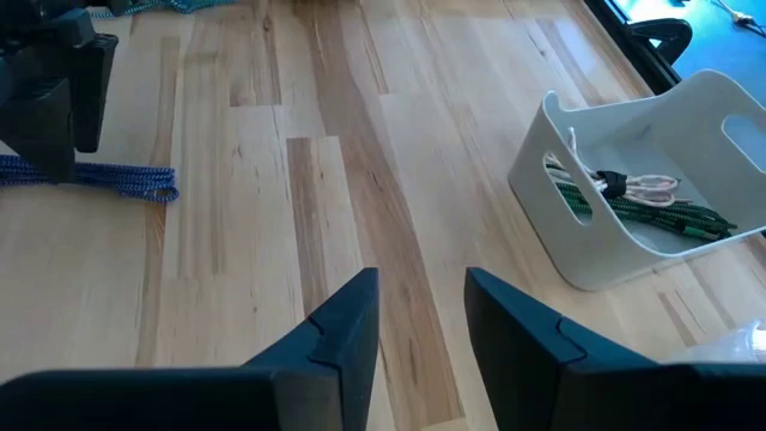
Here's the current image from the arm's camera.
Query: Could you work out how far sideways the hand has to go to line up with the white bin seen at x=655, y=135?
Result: About 249 millimeters right, I think.
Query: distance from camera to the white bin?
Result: 376 millimeters, roughly.
